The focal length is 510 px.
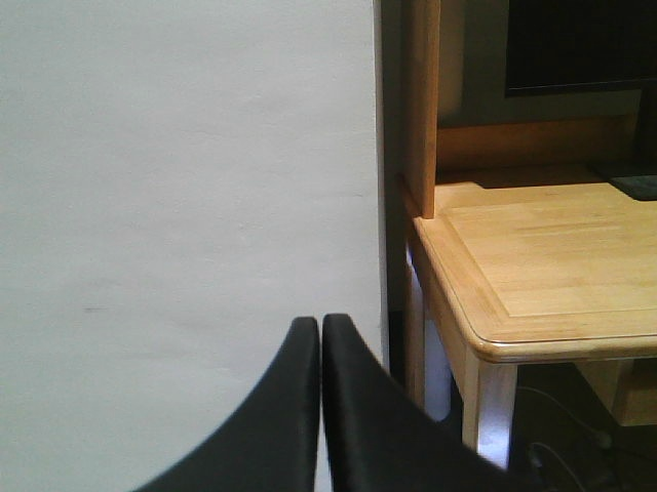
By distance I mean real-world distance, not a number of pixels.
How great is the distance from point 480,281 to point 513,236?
5.25 inches

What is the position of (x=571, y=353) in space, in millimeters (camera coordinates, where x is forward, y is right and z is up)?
(453, 223, -115)

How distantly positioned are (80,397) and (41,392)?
0.066m

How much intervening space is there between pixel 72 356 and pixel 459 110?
0.796 metres

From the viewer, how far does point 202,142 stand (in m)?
0.715

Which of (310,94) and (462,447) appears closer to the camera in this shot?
(462,447)

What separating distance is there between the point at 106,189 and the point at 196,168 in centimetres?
13.7

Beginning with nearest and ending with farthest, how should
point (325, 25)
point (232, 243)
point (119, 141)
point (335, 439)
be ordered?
point (335, 439), point (325, 25), point (119, 141), point (232, 243)

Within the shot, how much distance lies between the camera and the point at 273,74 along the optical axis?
0.679 m

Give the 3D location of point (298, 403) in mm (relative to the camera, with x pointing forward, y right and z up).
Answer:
(80, -3, -28)

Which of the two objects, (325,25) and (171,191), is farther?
(171,191)

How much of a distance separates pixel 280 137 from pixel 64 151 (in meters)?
0.304

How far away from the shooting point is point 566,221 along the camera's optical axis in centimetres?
68.3

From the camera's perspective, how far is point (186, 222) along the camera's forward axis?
2.497 feet

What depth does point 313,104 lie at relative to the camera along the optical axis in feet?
2.269

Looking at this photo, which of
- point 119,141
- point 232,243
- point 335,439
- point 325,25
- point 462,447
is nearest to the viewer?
point 462,447

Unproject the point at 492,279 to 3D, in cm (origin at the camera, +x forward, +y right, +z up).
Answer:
(55.8, 19.0, -6.1)

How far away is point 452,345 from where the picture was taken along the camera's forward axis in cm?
55.6

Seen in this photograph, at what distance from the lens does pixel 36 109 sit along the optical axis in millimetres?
696

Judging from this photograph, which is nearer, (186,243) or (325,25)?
(325,25)

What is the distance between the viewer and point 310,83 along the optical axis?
681mm

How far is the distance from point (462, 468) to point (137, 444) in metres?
0.998

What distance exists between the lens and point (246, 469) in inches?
2.44
